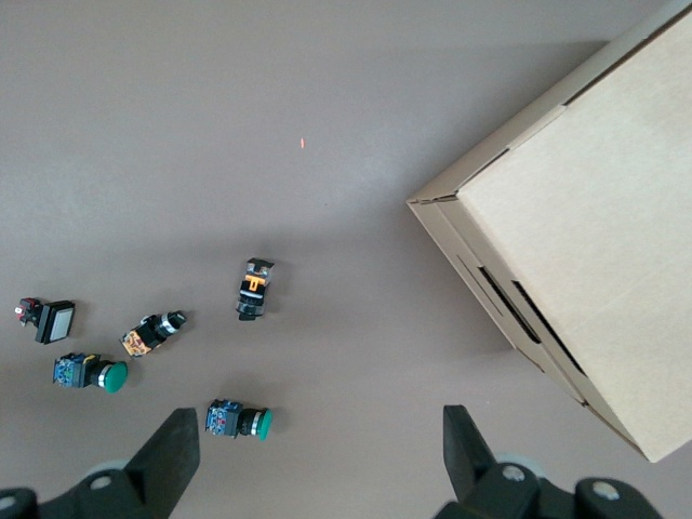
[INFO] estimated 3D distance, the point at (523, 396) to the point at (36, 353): 64.8 centimeters
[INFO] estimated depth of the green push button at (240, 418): 53.6 centimeters
